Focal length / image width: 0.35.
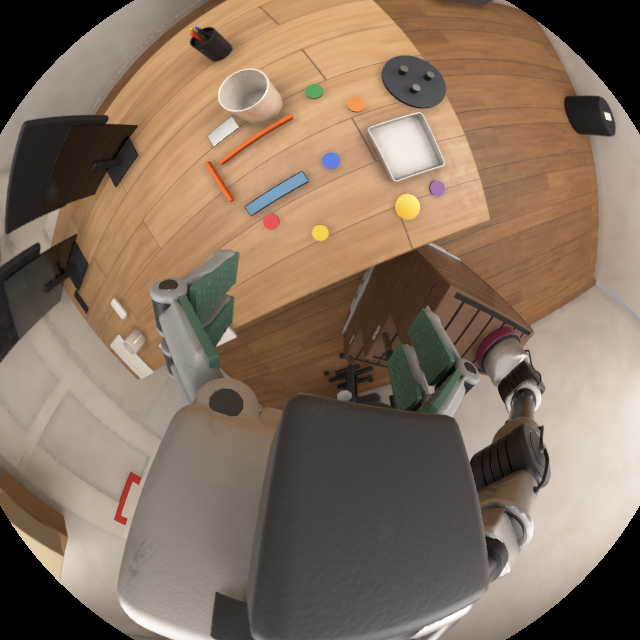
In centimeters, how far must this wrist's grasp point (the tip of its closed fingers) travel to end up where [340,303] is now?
142.2

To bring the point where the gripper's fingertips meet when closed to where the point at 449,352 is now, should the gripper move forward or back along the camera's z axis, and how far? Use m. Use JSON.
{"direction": "back", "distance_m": 0.039}

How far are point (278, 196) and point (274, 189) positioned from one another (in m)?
0.021

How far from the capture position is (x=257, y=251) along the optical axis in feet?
1.966

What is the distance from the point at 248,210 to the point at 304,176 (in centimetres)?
17.0

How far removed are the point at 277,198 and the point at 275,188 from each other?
0.027 m

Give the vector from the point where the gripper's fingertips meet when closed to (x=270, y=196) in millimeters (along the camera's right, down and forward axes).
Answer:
(-127, -308, 359)

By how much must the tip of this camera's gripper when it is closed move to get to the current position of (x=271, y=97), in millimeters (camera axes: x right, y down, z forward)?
(-103, -459, 154)

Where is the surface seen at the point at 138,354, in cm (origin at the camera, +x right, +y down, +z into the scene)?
(-99.6, 18.9, 93.0)

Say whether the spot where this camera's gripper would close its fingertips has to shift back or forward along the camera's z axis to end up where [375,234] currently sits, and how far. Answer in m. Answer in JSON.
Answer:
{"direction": "forward", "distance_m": 0.417}

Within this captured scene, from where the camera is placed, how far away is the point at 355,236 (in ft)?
1.839

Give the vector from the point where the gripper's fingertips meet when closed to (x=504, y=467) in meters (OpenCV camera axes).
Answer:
(0.228, 0.187, 0.029)

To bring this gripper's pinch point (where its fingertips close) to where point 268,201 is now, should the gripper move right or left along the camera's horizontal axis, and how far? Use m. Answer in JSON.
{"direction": "left", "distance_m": 0.133}

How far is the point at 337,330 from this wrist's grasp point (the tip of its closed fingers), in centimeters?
155.7

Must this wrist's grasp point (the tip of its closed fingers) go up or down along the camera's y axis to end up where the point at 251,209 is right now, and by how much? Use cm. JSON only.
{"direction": "up", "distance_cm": 28.5}

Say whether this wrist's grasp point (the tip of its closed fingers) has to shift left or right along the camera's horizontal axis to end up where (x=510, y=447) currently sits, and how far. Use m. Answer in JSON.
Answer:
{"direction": "right", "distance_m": 0.240}

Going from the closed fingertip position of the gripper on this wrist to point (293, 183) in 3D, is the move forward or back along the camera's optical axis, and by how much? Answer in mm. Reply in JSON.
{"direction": "forward", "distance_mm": 338}

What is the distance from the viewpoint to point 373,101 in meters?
0.342

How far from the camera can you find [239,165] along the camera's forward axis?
1.497 feet

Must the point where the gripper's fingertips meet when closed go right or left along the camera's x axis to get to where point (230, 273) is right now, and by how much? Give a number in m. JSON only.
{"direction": "left", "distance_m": 0.050}
